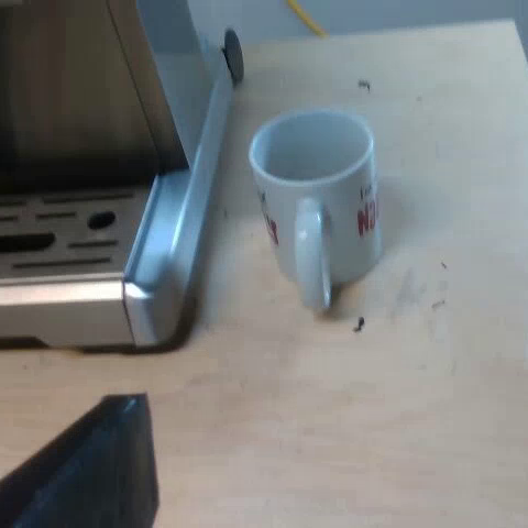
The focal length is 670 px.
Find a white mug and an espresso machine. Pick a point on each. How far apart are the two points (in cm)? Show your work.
White mug: pixel (311, 158), depth ≈ 47.8 cm
Espresso machine: pixel (106, 98), depth ≈ 46.1 cm
Offset in the image plane ≈ 14.4 cm
Depth offset = 47.8 − 46.1 = 1.7 cm
Straight-line distance = √(offset in the image plane² + depth offset²) = √(14.4² + 1.7²) = 14.5 cm
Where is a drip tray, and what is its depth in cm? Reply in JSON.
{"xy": [57, 235], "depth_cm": 45.6}
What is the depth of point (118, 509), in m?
0.095
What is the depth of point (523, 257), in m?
0.482
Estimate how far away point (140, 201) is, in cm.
47.2
